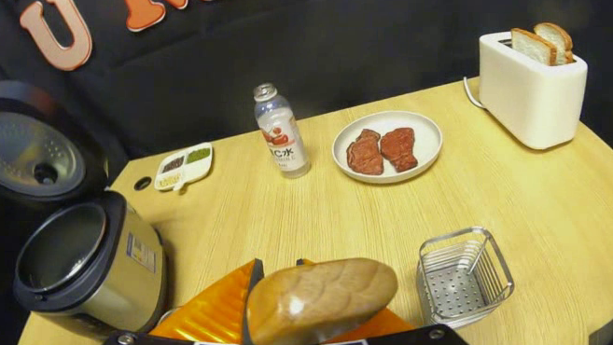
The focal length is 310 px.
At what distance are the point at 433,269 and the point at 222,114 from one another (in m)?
0.644

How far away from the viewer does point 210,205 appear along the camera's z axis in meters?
0.554

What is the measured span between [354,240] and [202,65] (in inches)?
22.05

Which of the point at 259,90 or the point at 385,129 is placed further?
the point at 385,129

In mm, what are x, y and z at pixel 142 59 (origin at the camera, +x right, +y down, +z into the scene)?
(-412, -313, 618)

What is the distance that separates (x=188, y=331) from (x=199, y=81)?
707 millimetres

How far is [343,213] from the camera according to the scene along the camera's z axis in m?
0.449

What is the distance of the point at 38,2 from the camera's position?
42.9cm

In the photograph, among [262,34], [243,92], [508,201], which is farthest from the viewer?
[243,92]

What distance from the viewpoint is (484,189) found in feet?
1.267

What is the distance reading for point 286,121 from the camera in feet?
1.567

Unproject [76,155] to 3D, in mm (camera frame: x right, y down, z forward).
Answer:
(-301, -13, 308)

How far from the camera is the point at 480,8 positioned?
528 mm

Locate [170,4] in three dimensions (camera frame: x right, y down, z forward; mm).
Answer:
(-306, -427, 524)

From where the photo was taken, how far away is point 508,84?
1.263ft

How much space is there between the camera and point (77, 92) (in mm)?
672

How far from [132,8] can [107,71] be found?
0.219 meters

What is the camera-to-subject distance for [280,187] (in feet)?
1.776

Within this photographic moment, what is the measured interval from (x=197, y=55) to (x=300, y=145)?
0.376 meters

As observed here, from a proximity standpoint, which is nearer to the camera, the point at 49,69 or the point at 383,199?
the point at 383,199

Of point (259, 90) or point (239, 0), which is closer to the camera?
point (259, 90)

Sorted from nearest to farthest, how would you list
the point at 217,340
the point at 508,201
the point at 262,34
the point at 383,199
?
the point at 217,340 → the point at 508,201 → the point at 383,199 → the point at 262,34

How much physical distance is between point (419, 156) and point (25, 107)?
576mm
